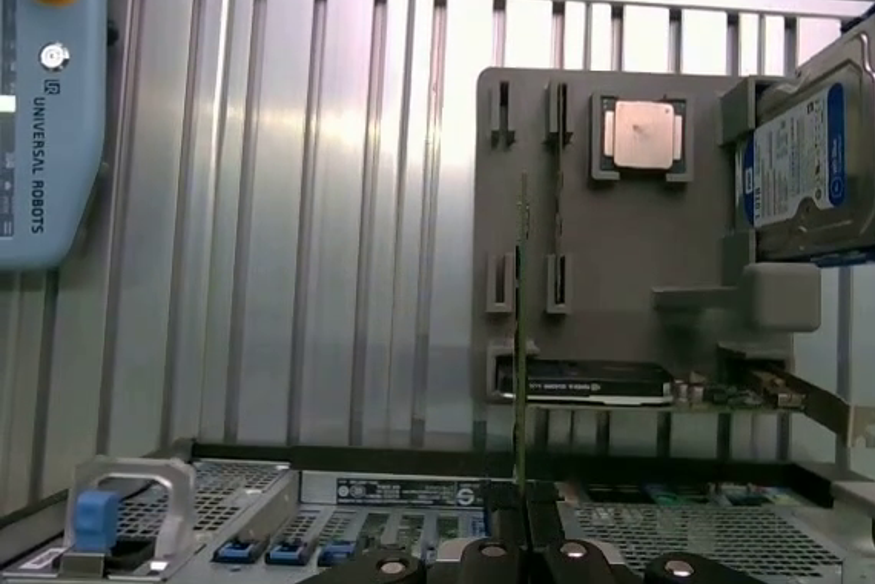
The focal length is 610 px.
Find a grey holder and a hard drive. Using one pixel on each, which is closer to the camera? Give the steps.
Grey holder: pixel (175, 537), depth ≈ 24.1 cm
Hard drive: pixel (837, 163), depth ≈ 28.1 cm
Depths: 24.1 < 28.1
Closer: grey holder
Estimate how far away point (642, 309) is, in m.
0.388
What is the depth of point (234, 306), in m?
0.386
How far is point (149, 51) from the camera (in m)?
0.393
